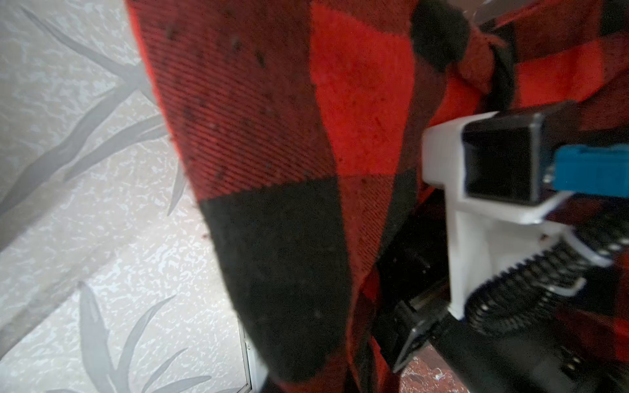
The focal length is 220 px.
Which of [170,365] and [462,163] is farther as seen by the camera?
[170,365]

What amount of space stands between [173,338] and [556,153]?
614 mm

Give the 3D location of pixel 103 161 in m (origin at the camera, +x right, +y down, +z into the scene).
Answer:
(-0.331, -0.051, 0.347)

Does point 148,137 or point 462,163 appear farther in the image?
point 148,137

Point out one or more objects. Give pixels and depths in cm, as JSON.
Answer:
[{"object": "leaf-patterned wall", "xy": [85, 177], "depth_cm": 33.5}]

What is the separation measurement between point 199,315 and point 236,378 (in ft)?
0.782

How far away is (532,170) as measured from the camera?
0.065 meters

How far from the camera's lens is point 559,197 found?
0.067 m

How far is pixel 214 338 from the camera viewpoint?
53.1cm

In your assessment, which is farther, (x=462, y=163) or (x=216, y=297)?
(x=216, y=297)

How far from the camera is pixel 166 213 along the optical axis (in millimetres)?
422

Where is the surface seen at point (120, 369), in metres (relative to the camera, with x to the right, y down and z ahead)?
(-0.351, 0.296, 0.401)

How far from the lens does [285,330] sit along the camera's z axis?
1.82 inches

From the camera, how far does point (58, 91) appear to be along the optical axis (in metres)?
0.305

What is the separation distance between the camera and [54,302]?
328 mm

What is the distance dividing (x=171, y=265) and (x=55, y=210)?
187mm

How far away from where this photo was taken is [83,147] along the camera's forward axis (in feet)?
1.082

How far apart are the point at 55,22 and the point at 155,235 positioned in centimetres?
31.4
